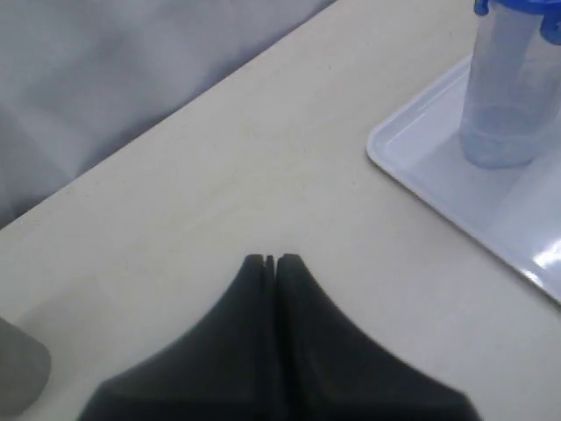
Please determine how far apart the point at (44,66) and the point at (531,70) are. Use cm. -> 42.3 centimeters
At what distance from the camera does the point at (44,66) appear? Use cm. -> 42.4 centimeters
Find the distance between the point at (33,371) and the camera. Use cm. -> 35.6 centimeters
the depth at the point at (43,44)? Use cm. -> 41.2 centimeters
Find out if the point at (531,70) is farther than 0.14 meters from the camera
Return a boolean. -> true
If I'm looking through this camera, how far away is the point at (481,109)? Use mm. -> 355 millimeters
